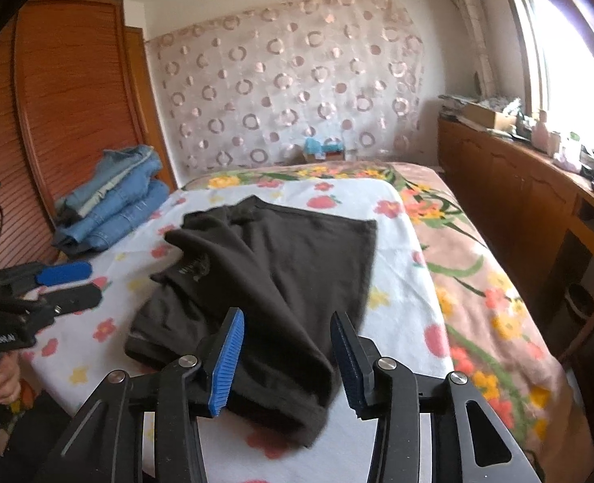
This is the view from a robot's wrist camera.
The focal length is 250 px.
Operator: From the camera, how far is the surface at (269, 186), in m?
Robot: It's 0.460 m away.
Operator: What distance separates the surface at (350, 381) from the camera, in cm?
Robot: 7.8 cm.
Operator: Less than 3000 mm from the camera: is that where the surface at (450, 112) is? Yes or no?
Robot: yes
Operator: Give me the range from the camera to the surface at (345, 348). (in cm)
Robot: The camera is 9.0 cm from the surface at (345, 348).
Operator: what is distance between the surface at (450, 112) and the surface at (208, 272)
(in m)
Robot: About 2.082 m apart.
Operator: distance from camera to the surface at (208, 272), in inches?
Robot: It's roughly 9.0 in from the lens.
